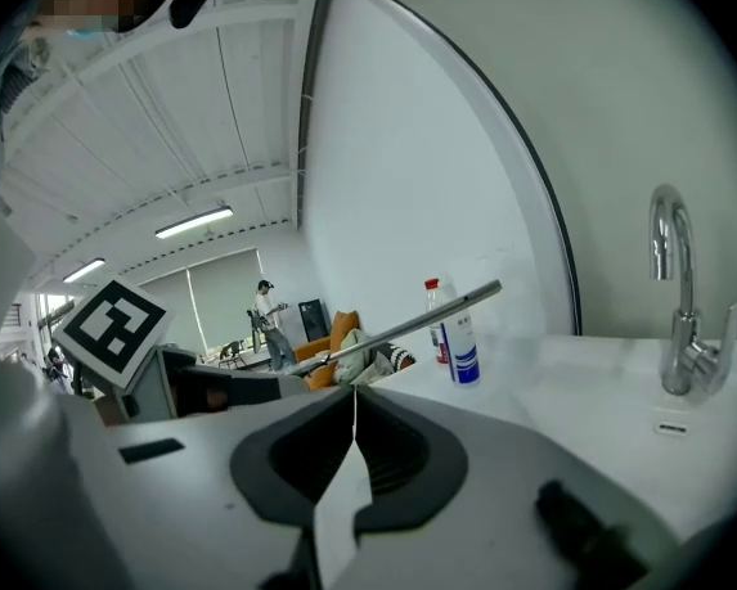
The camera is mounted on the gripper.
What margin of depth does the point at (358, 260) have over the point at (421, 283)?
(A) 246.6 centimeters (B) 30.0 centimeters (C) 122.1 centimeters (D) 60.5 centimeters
D

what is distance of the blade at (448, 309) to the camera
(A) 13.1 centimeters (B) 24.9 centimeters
A

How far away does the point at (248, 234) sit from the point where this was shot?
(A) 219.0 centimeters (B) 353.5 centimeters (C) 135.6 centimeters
B

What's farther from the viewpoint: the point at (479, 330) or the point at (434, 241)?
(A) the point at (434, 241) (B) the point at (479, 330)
A

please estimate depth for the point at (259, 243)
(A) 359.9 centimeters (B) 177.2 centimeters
A

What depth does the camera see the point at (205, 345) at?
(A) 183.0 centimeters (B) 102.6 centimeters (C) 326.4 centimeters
C

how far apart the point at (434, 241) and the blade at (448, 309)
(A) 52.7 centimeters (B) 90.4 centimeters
A

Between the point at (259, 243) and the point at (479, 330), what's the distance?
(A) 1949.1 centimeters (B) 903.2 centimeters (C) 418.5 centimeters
C

